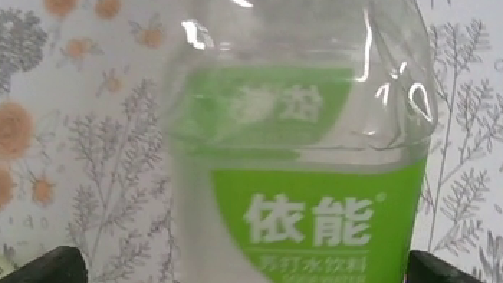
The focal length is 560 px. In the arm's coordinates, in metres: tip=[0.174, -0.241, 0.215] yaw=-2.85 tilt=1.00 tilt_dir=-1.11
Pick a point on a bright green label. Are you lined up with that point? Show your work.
Bright green label: pixel (326, 234)
Spot straight below the gripper: (242, 260)
Gap right in the image ≈ 0.024 m
Gap up in the image ≈ 0.005 m
Image right, in the arm's axes = (cos(yaw), sin(yaw)) = (cos(-2.85), sin(-2.85)) = (-0.958, -0.287)
Image up, in the arm's axes = (-sin(yaw), cos(yaw)) = (0.287, -0.958)
Move = gap right · image right + gap up · image up = 0.024 · (-0.958, -0.287) + 0.005 · (0.287, -0.958) = (-0.022, -0.012) m
Target = tip + move = (0.174, -0.241) + (-0.022, -0.012) = (0.152, -0.253) m
Length of the move = √((-0.022)² + (-0.012)²) = 0.025 m
Lined up (within 0.02 m)? 0.025 ≥ 0.02, so no
